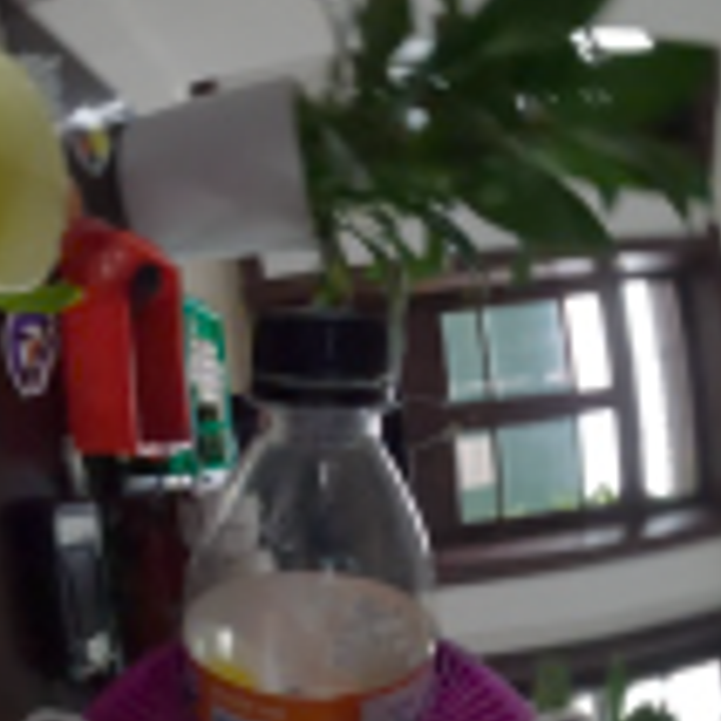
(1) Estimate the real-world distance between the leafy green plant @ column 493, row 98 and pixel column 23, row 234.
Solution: 0.365 m
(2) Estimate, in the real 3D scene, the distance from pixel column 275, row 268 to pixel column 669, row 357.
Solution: 2.569 m
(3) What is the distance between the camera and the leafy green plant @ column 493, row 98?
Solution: 0.430 m
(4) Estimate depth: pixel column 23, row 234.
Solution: 0.202 m
